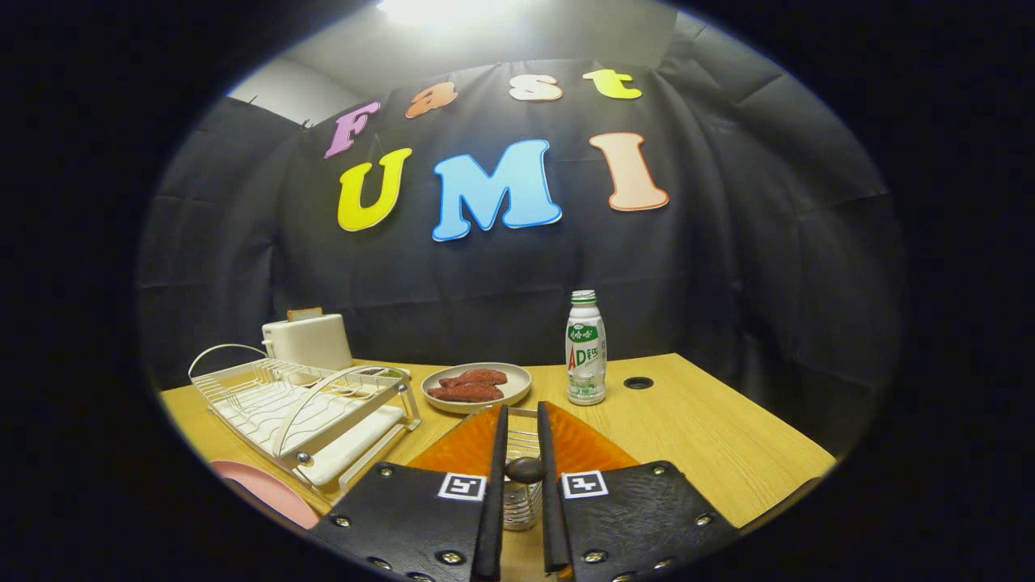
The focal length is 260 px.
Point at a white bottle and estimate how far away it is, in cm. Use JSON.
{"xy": [584, 332], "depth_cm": 35.3}
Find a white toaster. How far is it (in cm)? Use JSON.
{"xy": [307, 342], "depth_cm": 44.0}
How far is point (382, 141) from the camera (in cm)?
68.6
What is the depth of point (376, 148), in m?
0.688
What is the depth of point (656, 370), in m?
0.458
